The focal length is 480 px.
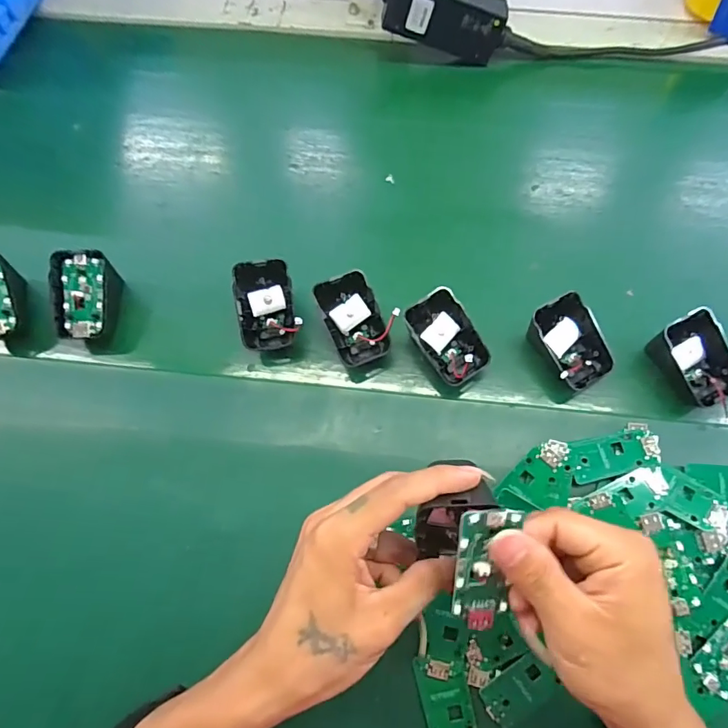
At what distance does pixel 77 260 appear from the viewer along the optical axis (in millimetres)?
415

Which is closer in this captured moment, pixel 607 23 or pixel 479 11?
pixel 479 11

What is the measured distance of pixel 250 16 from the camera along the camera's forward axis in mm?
577

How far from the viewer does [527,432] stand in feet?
1.15

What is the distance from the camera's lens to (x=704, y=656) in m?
0.28

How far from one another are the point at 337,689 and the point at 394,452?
0.561ft

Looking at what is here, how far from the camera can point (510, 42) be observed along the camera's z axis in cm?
51.0

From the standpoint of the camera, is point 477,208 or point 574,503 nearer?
point 574,503

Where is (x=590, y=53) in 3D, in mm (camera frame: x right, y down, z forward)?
(239, -321, 509)

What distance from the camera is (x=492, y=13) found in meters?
0.48

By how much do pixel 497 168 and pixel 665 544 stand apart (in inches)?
19.82

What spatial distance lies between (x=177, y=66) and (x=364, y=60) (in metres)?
0.23

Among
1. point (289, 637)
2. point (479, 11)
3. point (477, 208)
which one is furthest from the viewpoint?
point (477, 208)

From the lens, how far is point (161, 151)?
1.685 feet

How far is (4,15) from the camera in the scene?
56.8cm

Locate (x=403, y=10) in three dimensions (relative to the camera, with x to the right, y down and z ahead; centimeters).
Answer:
(4.1, -33.2, 48.4)

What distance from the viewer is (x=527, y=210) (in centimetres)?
64.9

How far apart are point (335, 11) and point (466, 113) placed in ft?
0.59

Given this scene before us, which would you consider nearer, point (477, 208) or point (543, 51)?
point (543, 51)

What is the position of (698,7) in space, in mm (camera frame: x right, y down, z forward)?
(358, -376, 512)

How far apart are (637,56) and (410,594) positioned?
58.1 cm

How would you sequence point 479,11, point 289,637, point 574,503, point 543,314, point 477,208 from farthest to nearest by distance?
1. point 477,208
2. point 479,11
3. point 543,314
4. point 574,503
5. point 289,637

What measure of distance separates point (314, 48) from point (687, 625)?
0.66 metres
